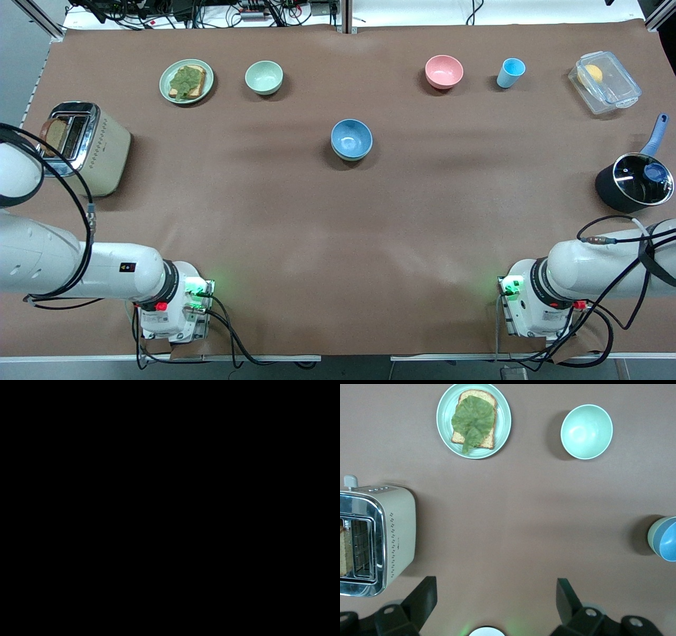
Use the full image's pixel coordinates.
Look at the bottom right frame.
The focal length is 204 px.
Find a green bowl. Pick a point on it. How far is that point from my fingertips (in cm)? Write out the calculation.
Where the fingertips would meet: pixel (496, 589), depth ≈ 16.4 cm
Green bowl: pixel (654, 535), depth ≈ 58.8 cm
Forward = object depth - fingertip depth = 58.8 - 16.4 = 42.4 cm
Right of the fingertips ≈ 43.2 cm
Down from the fingertips ≈ 0.5 cm
Distance = sqrt(forward^2 + right^2 + down^2) = sqrt(42.4^2 + 43.2^2 + 0.5^2) = 60.5 cm
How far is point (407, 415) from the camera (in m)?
0.561
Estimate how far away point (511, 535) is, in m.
0.640
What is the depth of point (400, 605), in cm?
11.3
